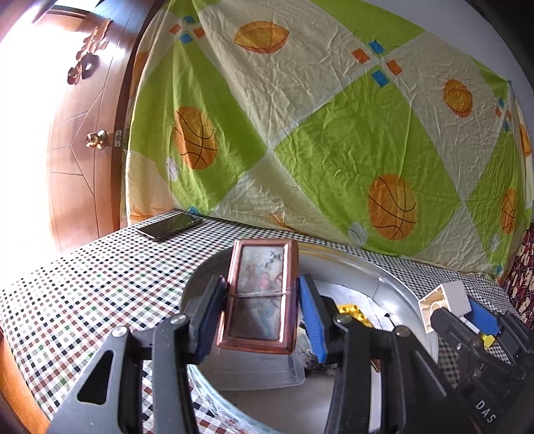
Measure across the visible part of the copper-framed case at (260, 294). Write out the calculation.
Actual size ≈ 4.0 cm
Opposite edges: (228, 292), (296, 297)
Apparent size = √((296 − 228)² + (297 − 292)²) = 68 px
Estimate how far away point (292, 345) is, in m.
0.097
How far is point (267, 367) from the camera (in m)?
0.137
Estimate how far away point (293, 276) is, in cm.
11.8
